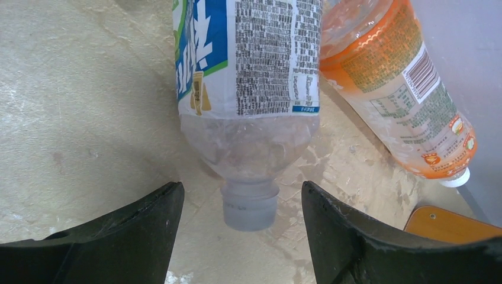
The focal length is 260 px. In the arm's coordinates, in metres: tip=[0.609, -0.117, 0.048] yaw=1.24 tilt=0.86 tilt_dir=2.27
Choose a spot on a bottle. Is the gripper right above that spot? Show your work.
Bottle: at (377, 67)
Where the gripper would land: (242, 185)
Error right in the image ~ 0.071 m
Error up in the image ~ 0.069 m
Image right, in the arm's axes = (cos(yaw), sin(yaw)) = (cos(1.24), sin(1.24)) = (0.325, 0.946)
Image up, in the arm's axes = (-sin(yaw), cos(yaw)) = (-0.946, 0.325)
Move = error right * image right + error up * image up = 0.071 * (0.325, 0.946) + 0.069 * (-0.946, 0.325) = (-0.042, 0.090) m
New position = tip + move = (0.609, -0.117) + (-0.042, 0.090) = (0.567, -0.027) m
Length of the move = sqrt((-0.042)**2 + 0.090**2) = 0.099 m
Lined up (within 0.02 m)? 0.099 >= 0.02, so no
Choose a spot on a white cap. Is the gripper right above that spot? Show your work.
White cap: at (454, 183)
Where the gripper would land: (242, 185)
Error right in the image ~ 0.228 m
Error up in the image ~ -0.026 m
Image right, in the arm's axes = (cos(yaw), sin(yaw)) = (cos(1.24), sin(1.24)) = (0.325, 0.946)
Image up, in the arm's axes = (-sin(yaw), cos(yaw)) = (-0.946, 0.325)
Move = error right * image right + error up * image up = 0.228 * (0.325, 0.946) + (-0.026) * (-0.946, 0.325) = (0.099, 0.207) m
New position = tip + move = (0.609, -0.117) + (0.099, 0.207) = (0.708, 0.090) m
Length of the move = sqrt(0.099**2 + 0.207**2) = 0.229 m
Lined up (within 0.02 m)? 0.229 >= 0.02, so no
